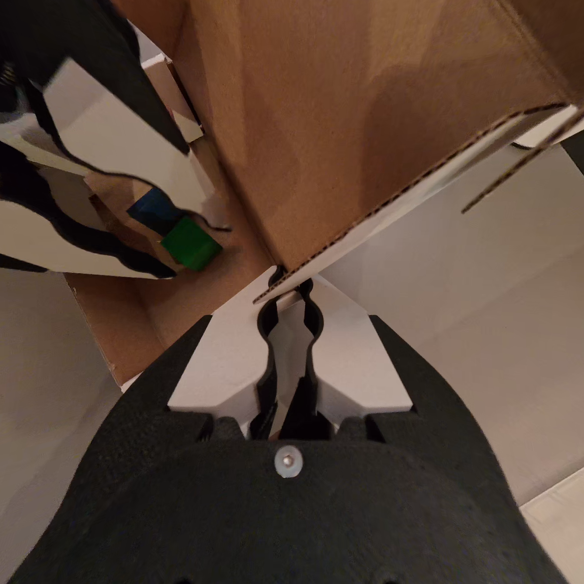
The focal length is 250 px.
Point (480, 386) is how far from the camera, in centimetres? ~17.1 centimetres
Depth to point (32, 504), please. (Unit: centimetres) ~17.2 centimetres
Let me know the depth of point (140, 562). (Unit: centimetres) ~3.8 centimetres
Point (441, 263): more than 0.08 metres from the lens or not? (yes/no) yes
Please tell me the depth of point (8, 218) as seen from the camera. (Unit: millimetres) ~88 millimetres
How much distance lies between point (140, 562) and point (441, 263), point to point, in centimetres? ~20.2 centimetres
